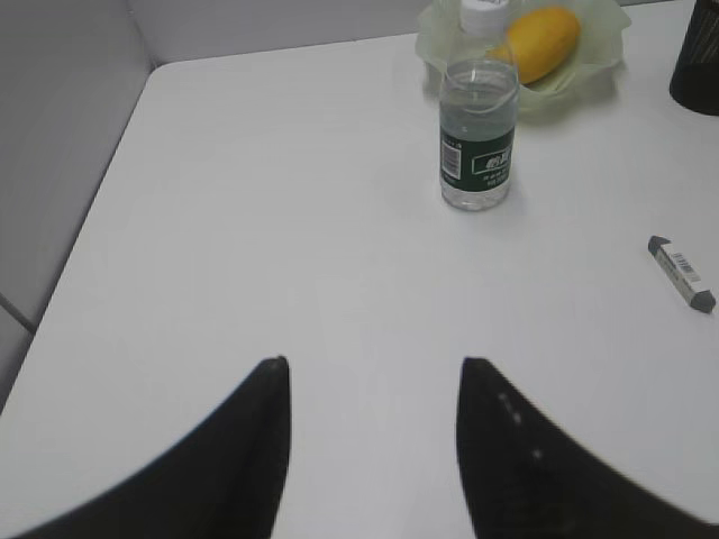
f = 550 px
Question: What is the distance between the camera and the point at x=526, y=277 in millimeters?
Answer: Its depth is about 420 millimeters.

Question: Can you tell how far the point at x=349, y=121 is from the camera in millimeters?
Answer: 579 millimeters from the camera.

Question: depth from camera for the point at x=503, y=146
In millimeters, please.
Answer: Around 427 millimeters.

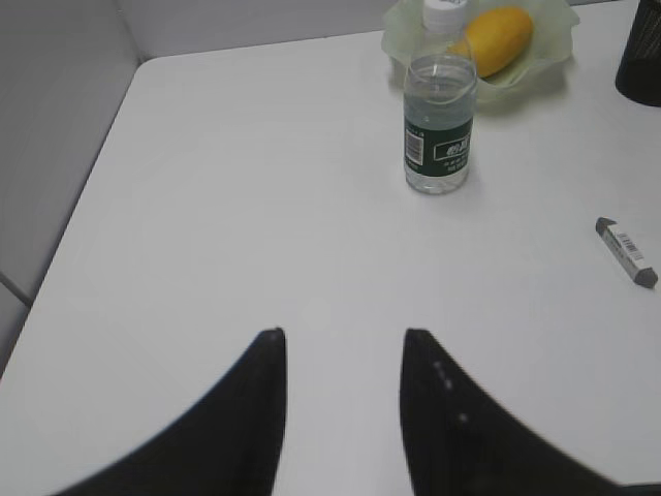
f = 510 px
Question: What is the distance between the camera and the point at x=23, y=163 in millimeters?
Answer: Its depth is about 451 millimeters.

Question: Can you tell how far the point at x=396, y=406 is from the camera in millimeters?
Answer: 346 millimeters from the camera.

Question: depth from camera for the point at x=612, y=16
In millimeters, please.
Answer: Around 636 millimeters.

